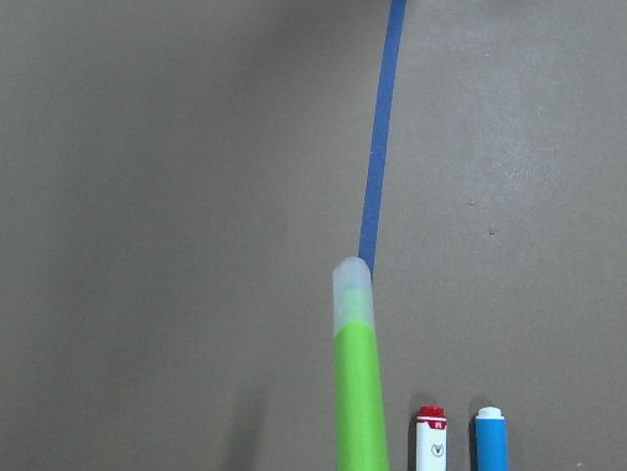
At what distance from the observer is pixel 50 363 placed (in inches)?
12.49

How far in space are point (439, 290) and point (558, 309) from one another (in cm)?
7.1

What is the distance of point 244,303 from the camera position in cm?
33.1

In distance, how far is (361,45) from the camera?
390 millimetres

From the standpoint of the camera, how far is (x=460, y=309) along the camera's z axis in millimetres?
332

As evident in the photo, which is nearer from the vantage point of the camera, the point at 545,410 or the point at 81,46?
the point at 545,410

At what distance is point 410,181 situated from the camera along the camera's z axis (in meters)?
0.358

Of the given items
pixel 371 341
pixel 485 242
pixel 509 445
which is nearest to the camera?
pixel 371 341

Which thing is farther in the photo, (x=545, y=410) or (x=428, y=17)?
(x=428, y=17)

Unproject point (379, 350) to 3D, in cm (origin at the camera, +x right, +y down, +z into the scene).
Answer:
(3.8, 6.5, 32.4)

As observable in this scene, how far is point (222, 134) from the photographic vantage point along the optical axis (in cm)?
36.6

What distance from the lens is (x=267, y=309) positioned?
330mm

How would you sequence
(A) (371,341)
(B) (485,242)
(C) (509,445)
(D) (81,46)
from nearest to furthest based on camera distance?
(A) (371,341)
(C) (509,445)
(B) (485,242)
(D) (81,46)

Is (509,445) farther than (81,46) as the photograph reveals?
No

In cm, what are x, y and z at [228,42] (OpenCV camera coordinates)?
(-5.7, -12.9, 38.8)

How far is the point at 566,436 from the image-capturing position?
1.018ft

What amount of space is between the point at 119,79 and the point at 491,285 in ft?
0.883

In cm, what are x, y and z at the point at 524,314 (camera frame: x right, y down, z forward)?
(12.4, 4.6, 33.2)

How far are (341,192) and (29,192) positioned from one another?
19.0 centimetres

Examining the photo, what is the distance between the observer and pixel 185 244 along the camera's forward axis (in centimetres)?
34.2

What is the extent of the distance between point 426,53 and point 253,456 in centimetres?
27.8

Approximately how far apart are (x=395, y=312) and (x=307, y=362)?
59 millimetres

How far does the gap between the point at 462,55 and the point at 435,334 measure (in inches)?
7.52
